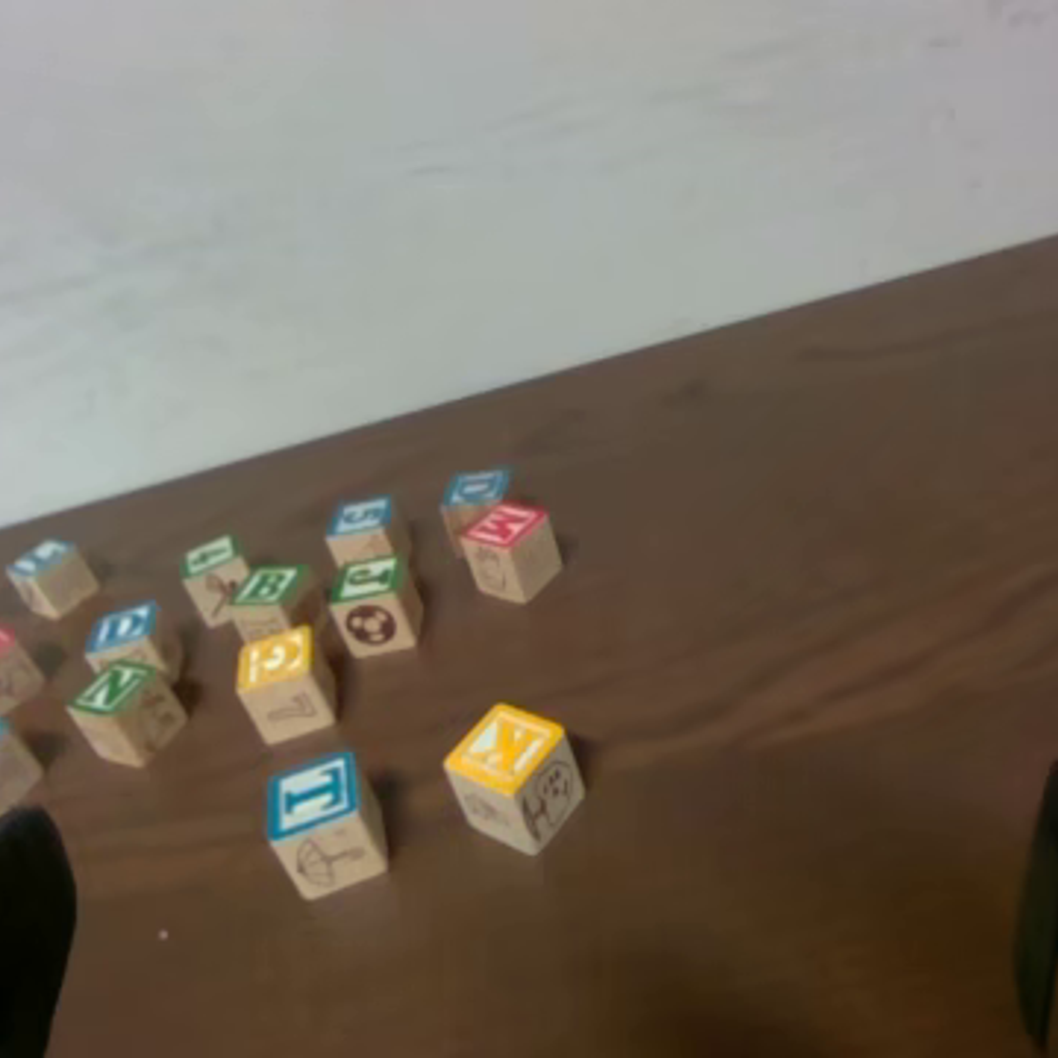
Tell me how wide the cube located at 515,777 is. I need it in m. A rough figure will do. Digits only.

0.04

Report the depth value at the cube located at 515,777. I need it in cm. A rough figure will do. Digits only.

29

